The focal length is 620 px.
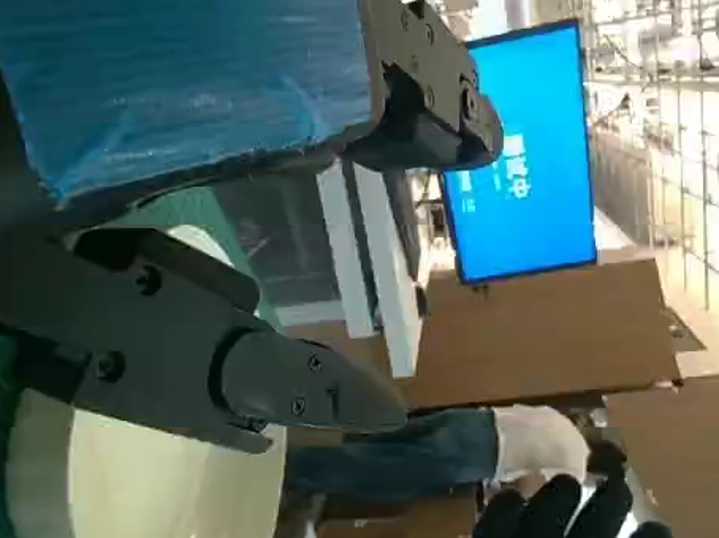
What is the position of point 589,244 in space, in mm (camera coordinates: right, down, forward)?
(530, -57, 1401)

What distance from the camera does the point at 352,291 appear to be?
146.5 cm

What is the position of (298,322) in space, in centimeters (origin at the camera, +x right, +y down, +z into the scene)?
(-16.3, 14.4, 169.2)

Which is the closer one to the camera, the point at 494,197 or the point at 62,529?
the point at 62,529

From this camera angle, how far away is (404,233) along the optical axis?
5.209 ft

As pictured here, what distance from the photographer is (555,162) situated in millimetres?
1346

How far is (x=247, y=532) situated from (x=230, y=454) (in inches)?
2.26

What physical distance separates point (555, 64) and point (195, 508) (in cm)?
115.8

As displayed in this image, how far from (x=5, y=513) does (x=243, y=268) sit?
1.171ft

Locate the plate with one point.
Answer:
[157,530]

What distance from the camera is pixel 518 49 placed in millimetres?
1278

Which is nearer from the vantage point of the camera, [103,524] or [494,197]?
[103,524]

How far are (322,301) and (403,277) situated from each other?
0.857ft

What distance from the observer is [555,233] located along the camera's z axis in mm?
1403

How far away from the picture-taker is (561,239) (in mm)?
1407

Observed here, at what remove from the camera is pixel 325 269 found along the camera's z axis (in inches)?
64.35

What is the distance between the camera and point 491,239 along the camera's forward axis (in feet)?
4.686
